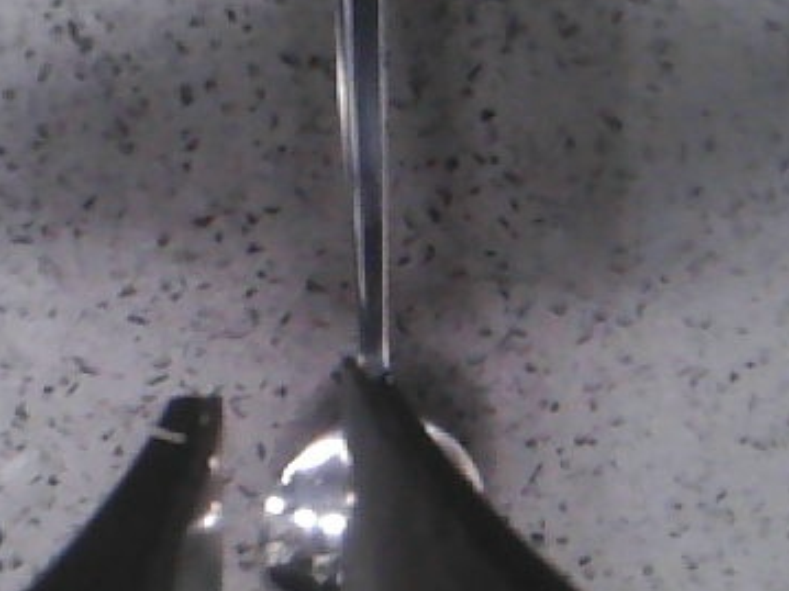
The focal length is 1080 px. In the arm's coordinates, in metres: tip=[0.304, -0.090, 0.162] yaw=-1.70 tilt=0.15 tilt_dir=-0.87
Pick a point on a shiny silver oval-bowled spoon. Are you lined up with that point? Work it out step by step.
Shiny silver oval-bowled spoon: at (357, 71)
Spot straight below the gripper: (260, 305)
Gap right in the picture ≈ 0.014 m
Gap up in the picture ≈ 0.036 m
Picture right, in the arm's axes = (cos(yaw), sin(yaw)) = (cos(-1.70), sin(-1.70)) = (-0.129, -0.992)
Picture up, in the arm's axes = (-sin(yaw), cos(yaw)) = (0.992, -0.129)
Move = gap right × picture right + gap up × picture up = 0.014 × (-0.129, -0.992) + 0.036 × (0.992, -0.129) = (0.034, -0.019) m
Goal = tip + move = (0.304, -0.090) + (0.034, -0.019) = (0.338, -0.109) m
Length of the move = √(0.034² + (-0.019)²) = 0.039 m
Lined up (within 0.02 m)? 0.039 ≥ 0.02, so no
